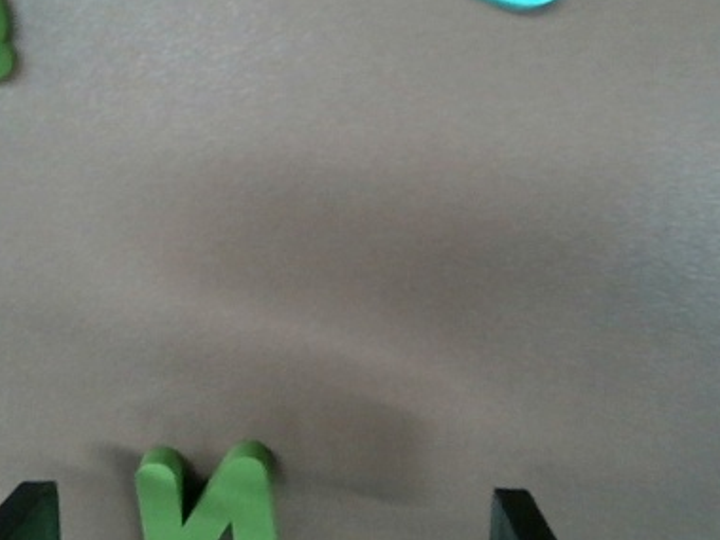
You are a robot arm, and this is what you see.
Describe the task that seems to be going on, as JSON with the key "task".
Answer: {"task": "picking up or sorting colourful pieces on a flat surface with a gripper"}
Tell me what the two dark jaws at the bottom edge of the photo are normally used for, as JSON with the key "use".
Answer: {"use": "gripping and holding objects"}
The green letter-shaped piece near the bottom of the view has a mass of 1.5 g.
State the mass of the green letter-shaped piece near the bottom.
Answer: The green letter-shaped piece has a mass of 1.5 g.
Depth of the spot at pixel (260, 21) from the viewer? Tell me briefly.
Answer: The range from the camera to the spot at pixel (260, 21) is 152 mm.
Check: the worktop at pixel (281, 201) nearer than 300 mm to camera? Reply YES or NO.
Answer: YES.
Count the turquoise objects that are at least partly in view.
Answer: Just one
